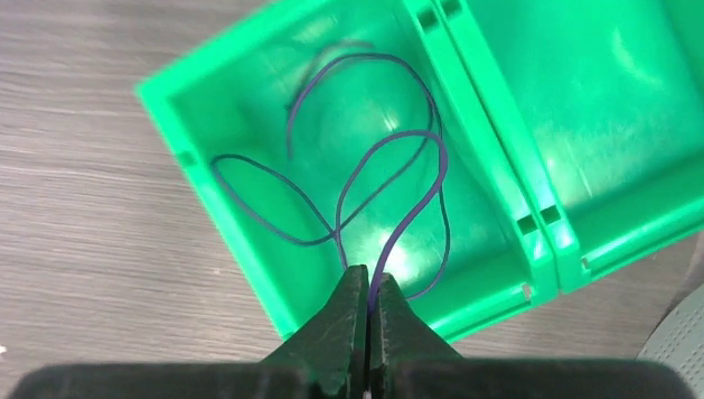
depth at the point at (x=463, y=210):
10.5 inches
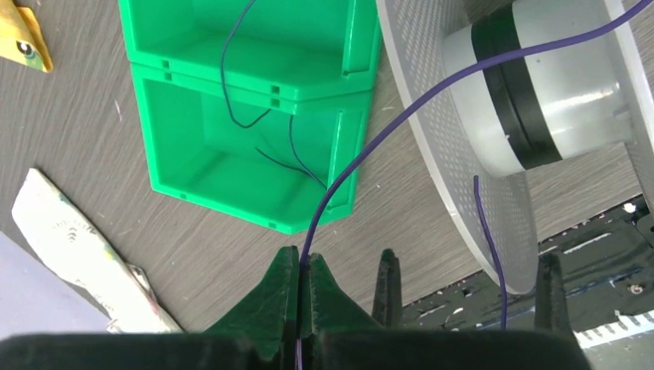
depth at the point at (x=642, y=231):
13.1 inches
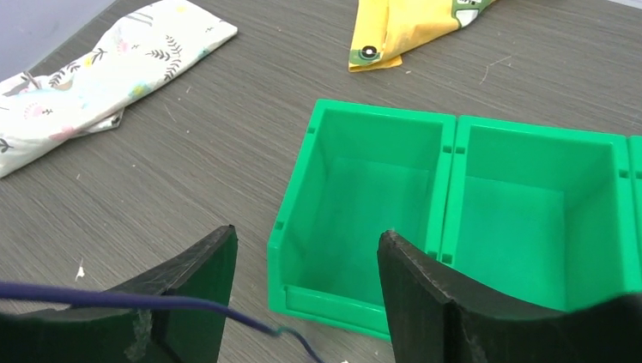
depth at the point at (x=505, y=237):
13.0 inches
